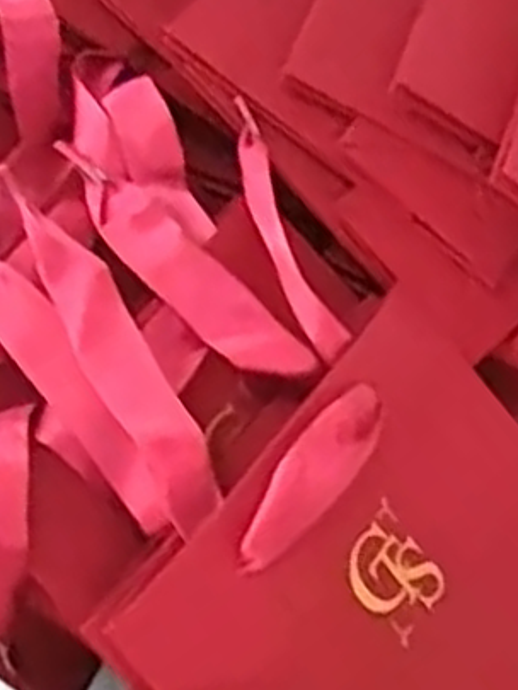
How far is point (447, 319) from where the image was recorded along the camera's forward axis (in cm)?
37.5

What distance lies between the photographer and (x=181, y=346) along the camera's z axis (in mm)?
335

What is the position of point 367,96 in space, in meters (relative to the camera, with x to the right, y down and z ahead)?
(0.036, -0.083, 0.382)

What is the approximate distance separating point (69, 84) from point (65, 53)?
0.011 metres

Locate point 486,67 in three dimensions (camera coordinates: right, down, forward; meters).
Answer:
(0.078, -0.095, 0.390)

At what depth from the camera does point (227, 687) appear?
301 millimetres

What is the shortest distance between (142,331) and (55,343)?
25mm

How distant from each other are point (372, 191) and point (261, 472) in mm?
116

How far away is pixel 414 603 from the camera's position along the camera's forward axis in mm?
330

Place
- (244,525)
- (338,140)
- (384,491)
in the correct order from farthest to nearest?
(338,140) > (384,491) > (244,525)

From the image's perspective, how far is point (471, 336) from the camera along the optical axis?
37.9 cm

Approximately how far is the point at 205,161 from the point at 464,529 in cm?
18.0

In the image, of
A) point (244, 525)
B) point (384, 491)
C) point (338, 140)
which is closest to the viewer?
point (244, 525)

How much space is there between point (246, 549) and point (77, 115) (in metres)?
0.151

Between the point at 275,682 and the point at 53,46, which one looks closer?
the point at 275,682

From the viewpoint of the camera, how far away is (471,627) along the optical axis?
0.339 meters

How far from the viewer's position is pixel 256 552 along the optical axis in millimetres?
299

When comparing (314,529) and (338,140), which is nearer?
(314,529)

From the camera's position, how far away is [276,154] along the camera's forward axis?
373mm

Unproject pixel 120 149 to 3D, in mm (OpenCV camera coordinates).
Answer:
(-45, -63, 368)

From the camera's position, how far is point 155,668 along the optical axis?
0.950 ft

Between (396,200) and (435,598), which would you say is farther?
(396,200)
